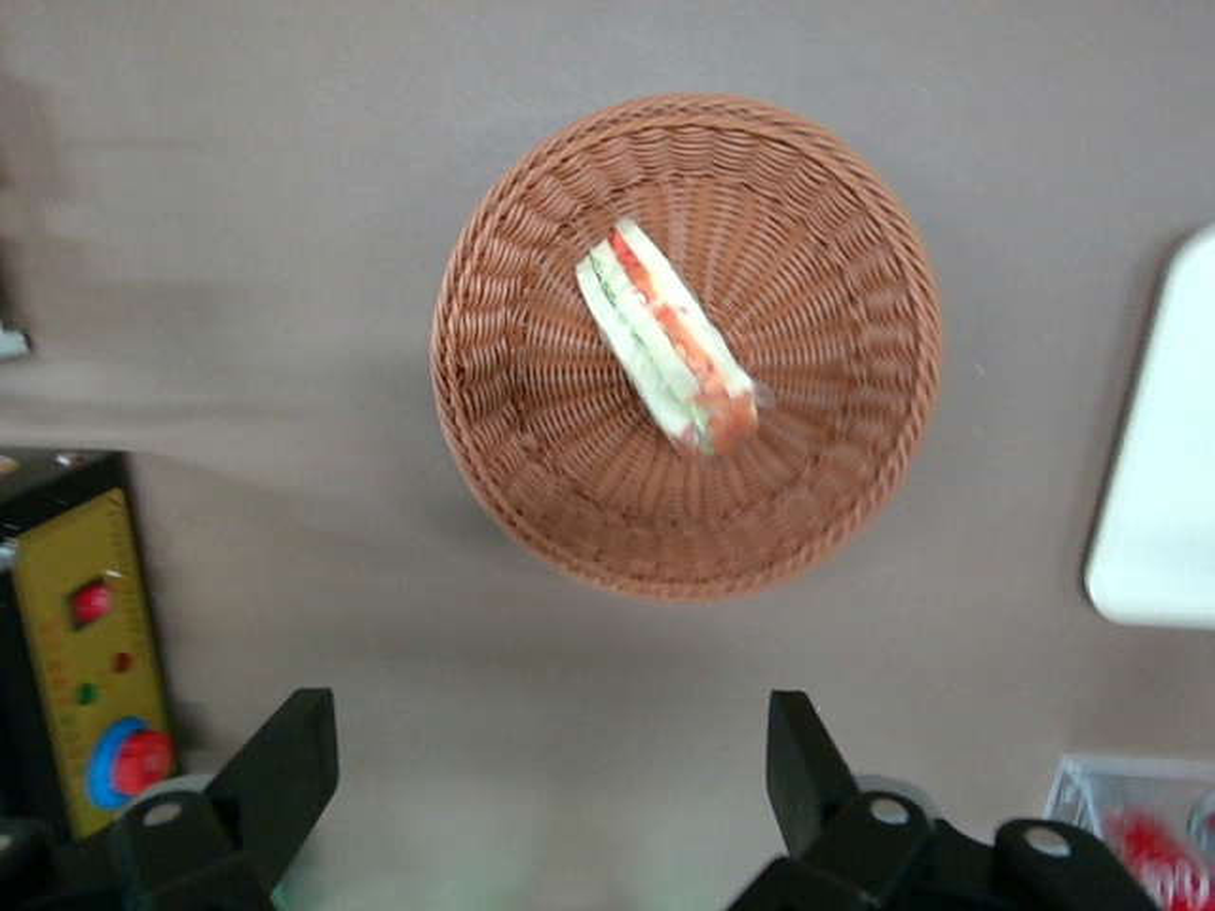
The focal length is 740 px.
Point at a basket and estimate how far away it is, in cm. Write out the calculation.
Position in the image: (800, 255)
Edges: (431, 348), (938, 348)
Span in pixels = 938 - 431 = 507 px
Real span ≈ 28.8 cm
Depth = focal length * real span / span in pixels = 740 * 28.8 / 507 = 42.0 cm
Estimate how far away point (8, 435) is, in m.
0.497
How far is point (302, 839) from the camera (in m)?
0.130
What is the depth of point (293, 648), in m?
0.543
